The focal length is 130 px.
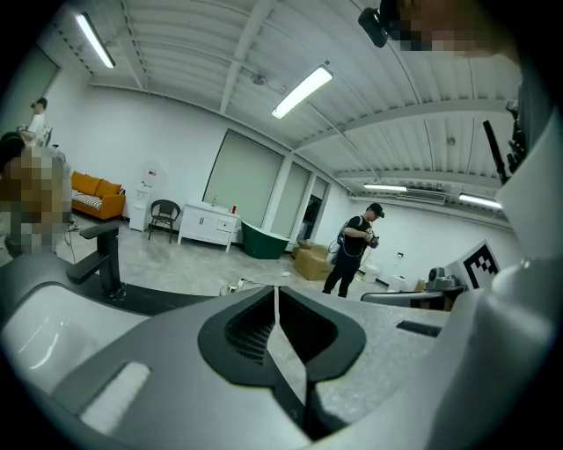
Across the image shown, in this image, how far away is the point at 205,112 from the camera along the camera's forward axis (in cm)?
216.8

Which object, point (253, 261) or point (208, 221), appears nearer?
point (208, 221)

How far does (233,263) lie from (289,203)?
230.8cm

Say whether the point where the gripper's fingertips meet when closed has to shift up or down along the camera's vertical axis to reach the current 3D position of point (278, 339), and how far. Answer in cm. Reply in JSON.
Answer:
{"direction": "down", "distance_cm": 101.4}

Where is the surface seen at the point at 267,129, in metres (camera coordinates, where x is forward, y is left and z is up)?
(2.690, 0.306, 2.166)

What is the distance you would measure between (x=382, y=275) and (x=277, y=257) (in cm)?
349.0

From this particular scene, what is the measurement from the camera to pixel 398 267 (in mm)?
3209

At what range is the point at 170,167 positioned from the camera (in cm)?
212.0

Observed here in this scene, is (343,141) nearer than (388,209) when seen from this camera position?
Yes

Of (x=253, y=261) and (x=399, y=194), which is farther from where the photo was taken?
(x=399, y=194)

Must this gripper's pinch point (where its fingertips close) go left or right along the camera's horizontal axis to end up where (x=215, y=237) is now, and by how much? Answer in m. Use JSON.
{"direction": "left", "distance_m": 1.281}

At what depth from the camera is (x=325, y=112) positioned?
181.8 centimetres

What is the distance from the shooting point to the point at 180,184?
231.6 cm

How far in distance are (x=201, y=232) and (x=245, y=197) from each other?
54.01 inches

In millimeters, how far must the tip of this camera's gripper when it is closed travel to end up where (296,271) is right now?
2932

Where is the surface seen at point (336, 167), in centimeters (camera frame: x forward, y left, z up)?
(367.5, -166.9, 169.1)

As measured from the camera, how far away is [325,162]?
11.809 feet

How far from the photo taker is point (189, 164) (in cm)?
232.5

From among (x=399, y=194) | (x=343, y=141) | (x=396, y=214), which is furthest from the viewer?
(x=396, y=214)

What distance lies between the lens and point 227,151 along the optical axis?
2.71 metres

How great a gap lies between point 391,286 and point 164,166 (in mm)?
6121

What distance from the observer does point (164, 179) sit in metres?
2.12

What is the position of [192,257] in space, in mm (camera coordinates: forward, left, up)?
(1868, 1425, -558)

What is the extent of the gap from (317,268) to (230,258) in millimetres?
1722

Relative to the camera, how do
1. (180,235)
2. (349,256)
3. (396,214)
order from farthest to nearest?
(396,214) > (180,235) > (349,256)

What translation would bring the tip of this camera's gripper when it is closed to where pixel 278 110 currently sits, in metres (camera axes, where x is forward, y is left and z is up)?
(1.572, 0.050, 1.795)

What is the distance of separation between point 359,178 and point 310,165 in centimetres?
148.8
